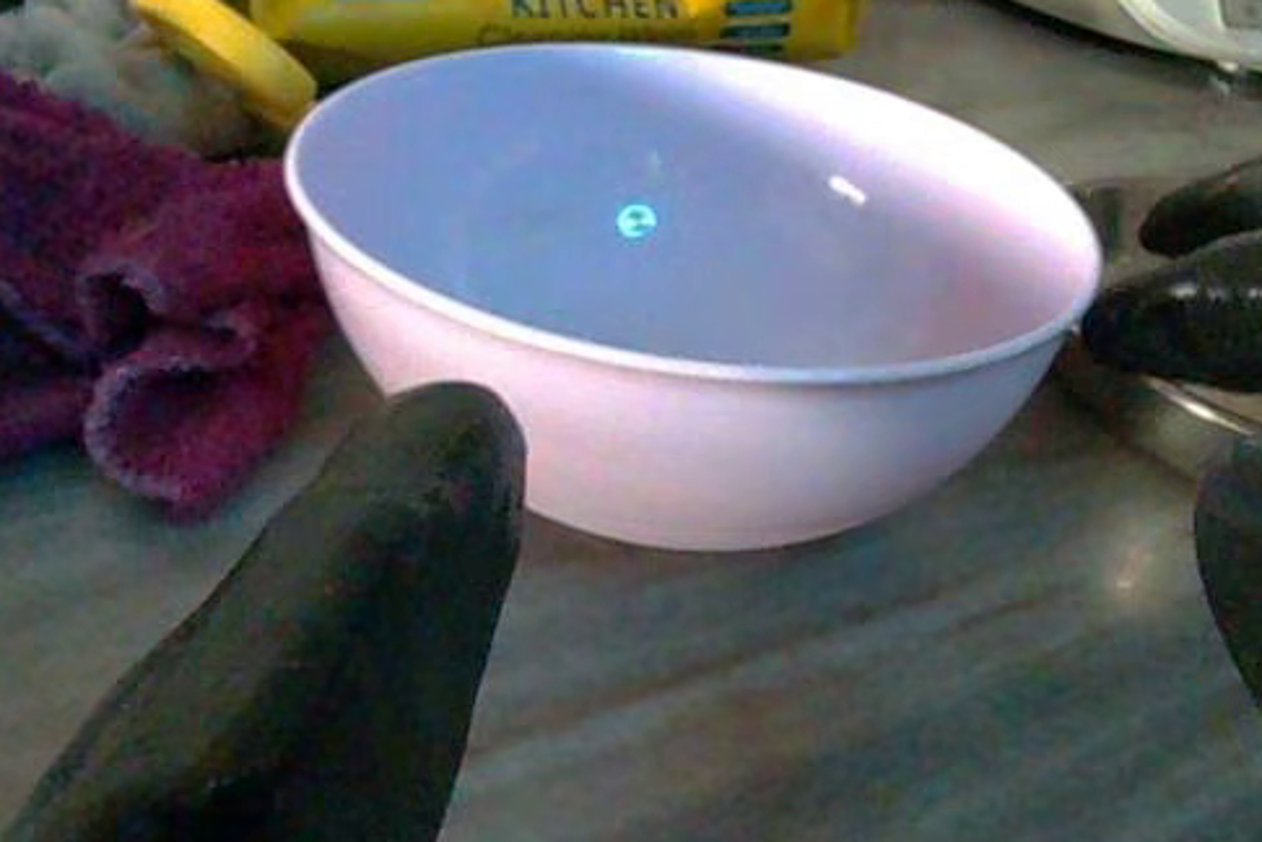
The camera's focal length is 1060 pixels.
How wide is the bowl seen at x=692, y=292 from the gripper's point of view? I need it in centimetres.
10.9 cm.
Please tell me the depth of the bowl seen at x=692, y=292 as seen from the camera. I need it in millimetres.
238 mm.
